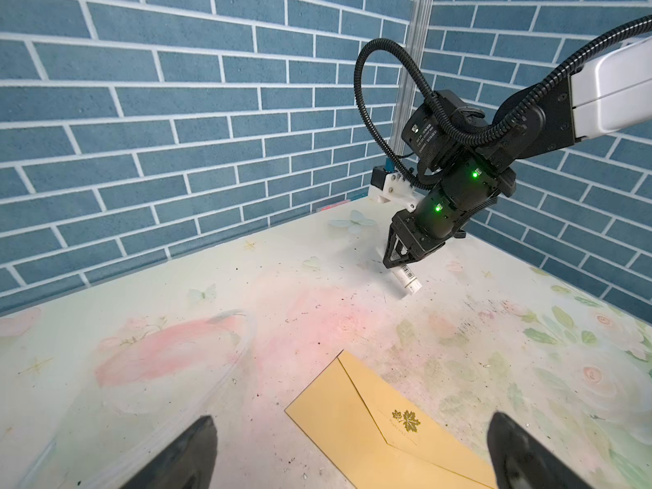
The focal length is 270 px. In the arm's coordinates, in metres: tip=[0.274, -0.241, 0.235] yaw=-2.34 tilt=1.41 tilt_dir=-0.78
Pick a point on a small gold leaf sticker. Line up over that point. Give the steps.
Small gold leaf sticker: pixel (406, 420)
Where the gripper would land: below the image
Gap right in the image ≈ 0.097 m
Gap up in the image ≈ 0.119 m
Image right, in the arm's axes = (cos(yaw), sin(yaw)) = (cos(-2.34), sin(-2.34)) = (-0.696, -0.718)
Image up, in the arm's axes = (-sin(yaw), cos(yaw)) = (0.718, -0.696)
Move = gap right × image right + gap up × image up = 0.097 × (-0.696, -0.718) + 0.119 × (0.718, -0.696) = (0.018, -0.152) m
Target = tip + move = (0.274, -0.241) + (0.018, -0.152) = (0.292, -0.393) m
Distance to move = √(0.018² + (-0.152)²) = 0.153 m
Lined up before the move (within 0.02 m)? 0.153 ≥ 0.02, so no
